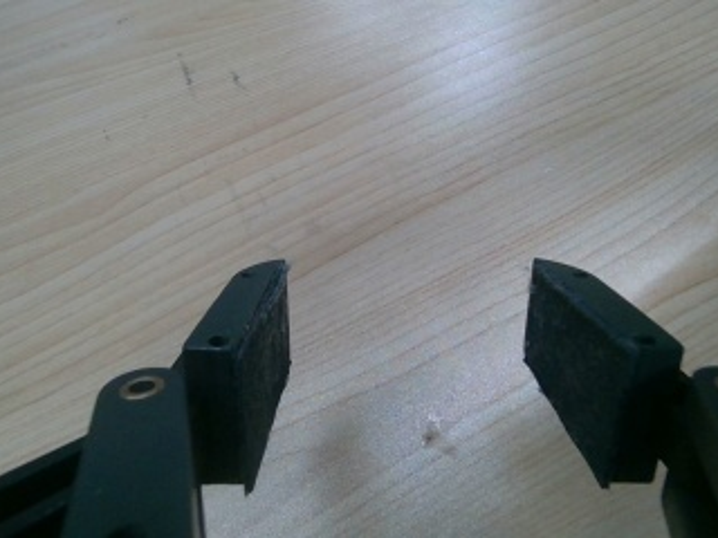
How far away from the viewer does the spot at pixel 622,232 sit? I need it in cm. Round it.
16 cm.
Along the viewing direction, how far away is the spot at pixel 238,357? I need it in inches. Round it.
3 in.
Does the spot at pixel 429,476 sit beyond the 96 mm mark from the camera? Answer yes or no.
Yes.
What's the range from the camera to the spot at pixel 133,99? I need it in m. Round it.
0.23 m.
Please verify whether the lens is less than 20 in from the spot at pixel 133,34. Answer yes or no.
Yes.
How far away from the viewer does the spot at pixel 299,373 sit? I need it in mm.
145 mm.
